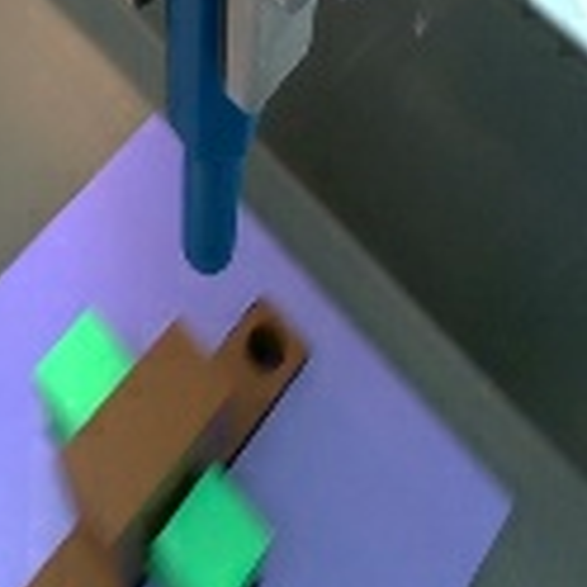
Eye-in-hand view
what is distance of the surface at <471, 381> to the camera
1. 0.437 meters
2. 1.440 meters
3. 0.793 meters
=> 1. 0.437 meters
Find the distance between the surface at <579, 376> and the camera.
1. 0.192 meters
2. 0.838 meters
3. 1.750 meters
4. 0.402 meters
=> 4. 0.402 meters
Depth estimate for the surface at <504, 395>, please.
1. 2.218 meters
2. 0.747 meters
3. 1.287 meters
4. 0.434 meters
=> 4. 0.434 meters
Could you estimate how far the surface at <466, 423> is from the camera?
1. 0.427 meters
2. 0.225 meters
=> 1. 0.427 meters
